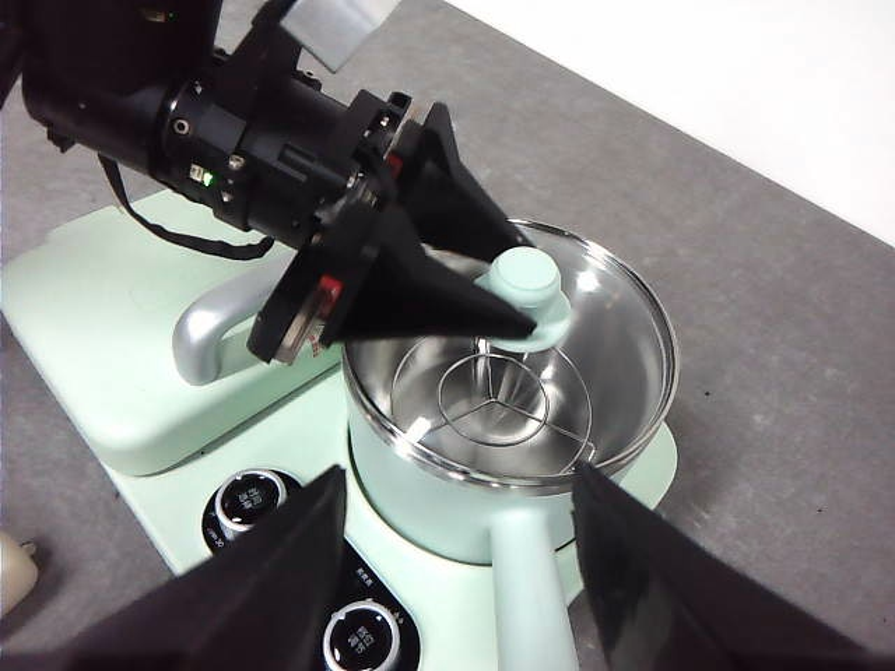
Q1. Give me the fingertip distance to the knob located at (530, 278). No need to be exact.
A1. 16 centimetres

